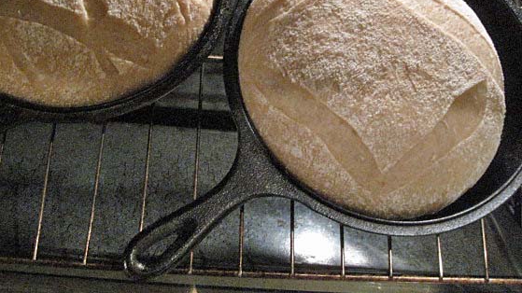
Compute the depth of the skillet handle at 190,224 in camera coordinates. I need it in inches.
20.2 inches

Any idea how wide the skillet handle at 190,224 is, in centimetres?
3.0 centimetres

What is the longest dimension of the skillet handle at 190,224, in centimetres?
12.6 centimetres

